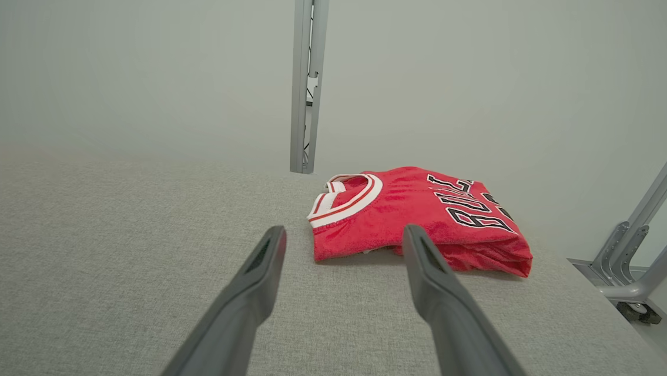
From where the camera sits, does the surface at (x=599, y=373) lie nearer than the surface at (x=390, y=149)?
yes
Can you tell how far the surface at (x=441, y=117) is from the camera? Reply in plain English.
Somewhere near 76 cm.
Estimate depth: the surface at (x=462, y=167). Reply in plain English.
I'd estimate 81 cm.
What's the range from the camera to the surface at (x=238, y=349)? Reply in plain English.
Somewhere near 6 cm.
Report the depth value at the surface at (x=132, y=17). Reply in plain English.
The surface at (x=132, y=17) sits about 69 cm away.
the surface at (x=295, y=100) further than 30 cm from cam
yes
